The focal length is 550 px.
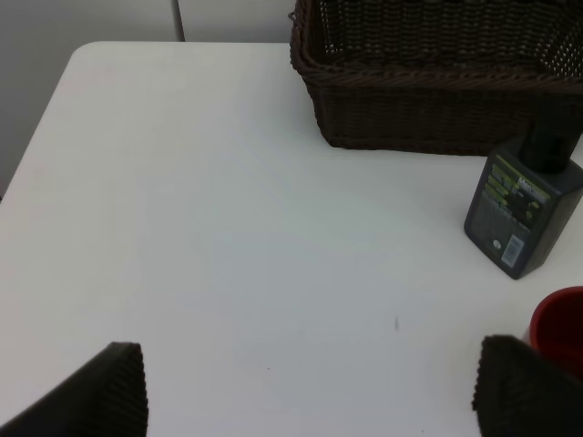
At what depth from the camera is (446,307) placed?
0.442 meters

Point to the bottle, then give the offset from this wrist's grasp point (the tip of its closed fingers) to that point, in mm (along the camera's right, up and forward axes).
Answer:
(524, 205), offset (163, 42, 284)

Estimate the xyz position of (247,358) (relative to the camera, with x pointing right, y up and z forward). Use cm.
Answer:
(-3.6, -10.1, 40.9)

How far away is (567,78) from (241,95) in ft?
1.062

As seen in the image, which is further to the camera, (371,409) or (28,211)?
(28,211)

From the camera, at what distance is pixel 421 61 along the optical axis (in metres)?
0.658

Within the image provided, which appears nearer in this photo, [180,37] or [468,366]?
[468,366]

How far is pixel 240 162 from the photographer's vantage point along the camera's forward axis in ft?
1.779

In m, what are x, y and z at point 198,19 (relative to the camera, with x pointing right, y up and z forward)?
(-0.121, 0.249, 0.684)

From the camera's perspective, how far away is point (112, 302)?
435 millimetres

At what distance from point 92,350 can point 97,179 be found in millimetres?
175

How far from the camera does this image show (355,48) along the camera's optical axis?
0.660 metres

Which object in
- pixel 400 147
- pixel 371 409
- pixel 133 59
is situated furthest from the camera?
pixel 133 59

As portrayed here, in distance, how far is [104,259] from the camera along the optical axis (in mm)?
461

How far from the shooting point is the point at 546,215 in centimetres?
39.6

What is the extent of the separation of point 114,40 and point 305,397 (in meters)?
0.519

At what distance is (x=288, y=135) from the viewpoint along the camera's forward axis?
22.51 inches

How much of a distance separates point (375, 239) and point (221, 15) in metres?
0.370
